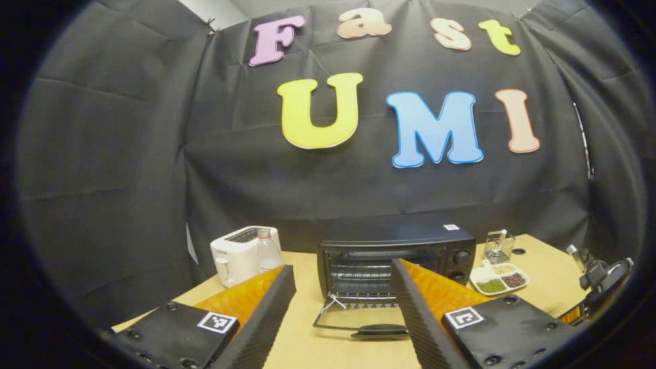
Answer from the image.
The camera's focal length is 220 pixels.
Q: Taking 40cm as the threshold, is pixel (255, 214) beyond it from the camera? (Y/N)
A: Y
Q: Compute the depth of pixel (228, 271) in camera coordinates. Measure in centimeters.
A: 51.5cm
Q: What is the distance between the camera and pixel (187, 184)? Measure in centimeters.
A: 91.7cm
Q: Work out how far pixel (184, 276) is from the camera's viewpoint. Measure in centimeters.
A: 79.4cm
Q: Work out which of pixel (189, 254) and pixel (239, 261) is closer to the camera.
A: pixel (239, 261)
